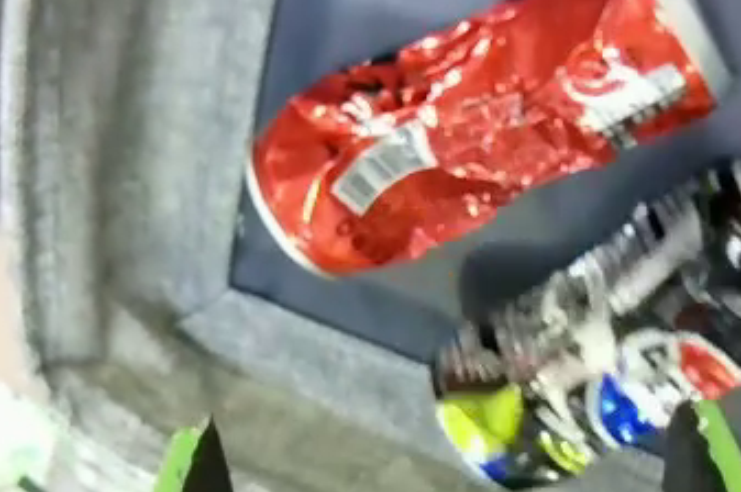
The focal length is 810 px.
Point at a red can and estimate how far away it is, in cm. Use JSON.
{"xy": [482, 108], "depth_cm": 19.4}
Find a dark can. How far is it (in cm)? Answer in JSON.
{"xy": [636, 326], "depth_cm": 20.0}
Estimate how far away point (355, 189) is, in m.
0.209
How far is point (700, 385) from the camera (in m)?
0.197
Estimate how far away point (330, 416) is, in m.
0.284
